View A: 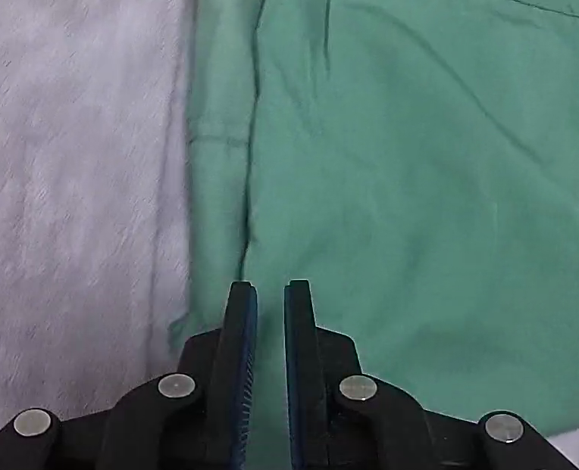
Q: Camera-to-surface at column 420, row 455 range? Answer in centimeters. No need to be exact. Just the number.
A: 6
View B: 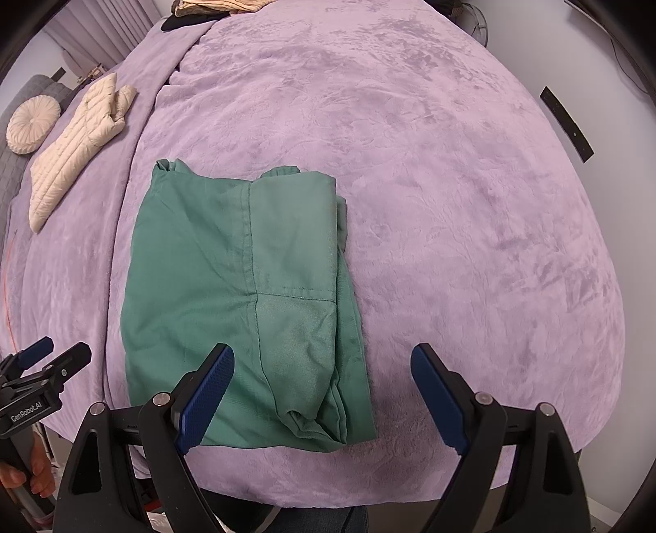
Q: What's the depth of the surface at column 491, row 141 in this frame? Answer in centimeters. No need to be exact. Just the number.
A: 25
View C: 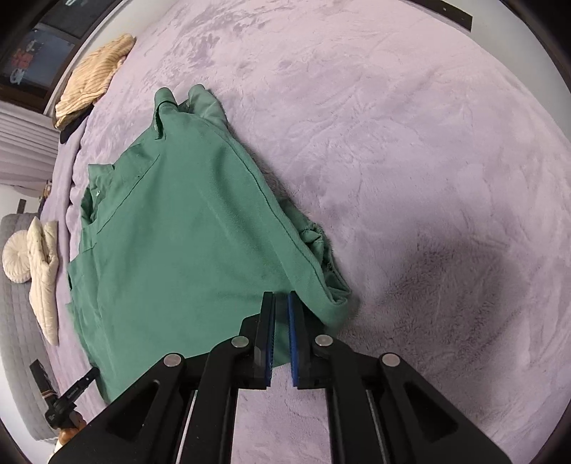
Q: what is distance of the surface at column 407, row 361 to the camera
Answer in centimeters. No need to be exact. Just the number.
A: 9
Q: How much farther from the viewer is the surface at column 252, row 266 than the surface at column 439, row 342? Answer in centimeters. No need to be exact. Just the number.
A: 5
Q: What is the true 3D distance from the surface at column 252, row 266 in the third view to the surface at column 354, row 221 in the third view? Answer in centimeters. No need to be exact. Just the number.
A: 7
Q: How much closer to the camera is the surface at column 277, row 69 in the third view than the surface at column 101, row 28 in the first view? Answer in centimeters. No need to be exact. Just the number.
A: 3
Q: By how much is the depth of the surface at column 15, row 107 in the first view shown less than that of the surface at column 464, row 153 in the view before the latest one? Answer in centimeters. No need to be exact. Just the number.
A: 10
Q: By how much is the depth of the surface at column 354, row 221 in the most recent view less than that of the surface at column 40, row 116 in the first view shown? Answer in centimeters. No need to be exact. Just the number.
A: 5
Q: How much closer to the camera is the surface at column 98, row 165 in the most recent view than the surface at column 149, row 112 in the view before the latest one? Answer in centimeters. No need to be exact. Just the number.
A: 14
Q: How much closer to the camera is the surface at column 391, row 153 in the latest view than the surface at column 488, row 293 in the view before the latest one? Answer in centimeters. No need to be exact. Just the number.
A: 11
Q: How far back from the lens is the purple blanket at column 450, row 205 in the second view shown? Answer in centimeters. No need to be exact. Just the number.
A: 25
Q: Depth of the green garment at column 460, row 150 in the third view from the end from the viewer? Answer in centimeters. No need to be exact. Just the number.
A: 20
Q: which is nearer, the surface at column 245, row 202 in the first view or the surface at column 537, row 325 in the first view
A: surface at column 245, row 202 in the first view
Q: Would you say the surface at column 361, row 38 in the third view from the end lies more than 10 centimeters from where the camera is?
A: Yes.
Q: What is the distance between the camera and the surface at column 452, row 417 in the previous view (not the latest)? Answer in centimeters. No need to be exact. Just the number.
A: 7
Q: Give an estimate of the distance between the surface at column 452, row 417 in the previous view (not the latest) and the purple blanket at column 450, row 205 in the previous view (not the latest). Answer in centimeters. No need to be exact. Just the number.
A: 25
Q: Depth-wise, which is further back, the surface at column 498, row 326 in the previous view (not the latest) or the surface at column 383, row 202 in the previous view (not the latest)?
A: surface at column 383, row 202 in the previous view (not the latest)
